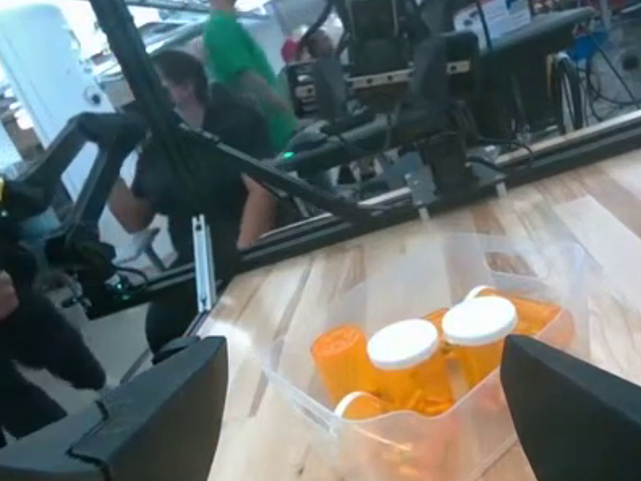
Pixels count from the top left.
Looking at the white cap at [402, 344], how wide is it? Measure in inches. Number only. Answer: 1.7
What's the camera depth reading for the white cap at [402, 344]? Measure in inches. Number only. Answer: 12.5
